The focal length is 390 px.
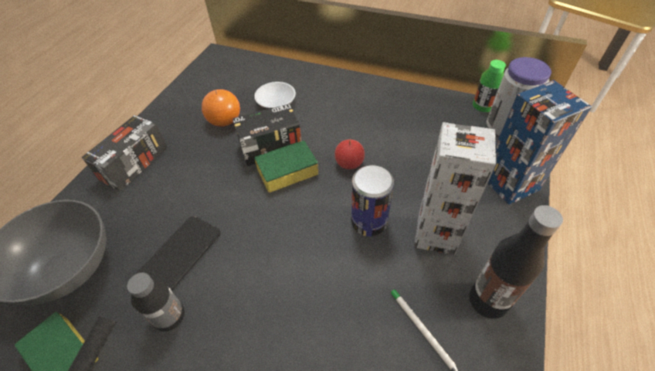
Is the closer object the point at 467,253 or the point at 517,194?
the point at 467,253

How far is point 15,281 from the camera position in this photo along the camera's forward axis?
0.636 meters

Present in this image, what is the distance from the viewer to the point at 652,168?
5.781 ft

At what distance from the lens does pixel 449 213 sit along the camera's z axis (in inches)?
23.07

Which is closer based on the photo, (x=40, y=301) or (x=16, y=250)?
(x=40, y=301)

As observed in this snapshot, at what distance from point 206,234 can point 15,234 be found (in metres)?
0.313

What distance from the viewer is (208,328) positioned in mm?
602

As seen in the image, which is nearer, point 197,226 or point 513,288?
point 513,288

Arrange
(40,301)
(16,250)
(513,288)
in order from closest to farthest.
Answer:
(513,288) < (40,301) < (16,250)

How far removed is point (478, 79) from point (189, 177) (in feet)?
2.312

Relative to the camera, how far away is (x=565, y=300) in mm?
1390

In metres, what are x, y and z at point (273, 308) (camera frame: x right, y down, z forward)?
(-0.085, 0.194, 0.618)

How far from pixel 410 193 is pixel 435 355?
0.973 feet

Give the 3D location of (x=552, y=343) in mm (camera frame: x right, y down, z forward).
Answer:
(746, 523, 1298)

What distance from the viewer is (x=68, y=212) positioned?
690 millimetres

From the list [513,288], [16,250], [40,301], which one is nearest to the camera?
[513,288]

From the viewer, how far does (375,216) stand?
0.643 meters

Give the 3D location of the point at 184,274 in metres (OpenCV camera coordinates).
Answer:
(-0.239, 0.149, 0.654)

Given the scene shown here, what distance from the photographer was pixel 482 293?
1.866 ft

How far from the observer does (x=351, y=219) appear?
0.698 metres

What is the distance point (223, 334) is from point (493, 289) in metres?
0.400

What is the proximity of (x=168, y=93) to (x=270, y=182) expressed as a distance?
43.1 centimetres

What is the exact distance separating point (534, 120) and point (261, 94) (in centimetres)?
59.5
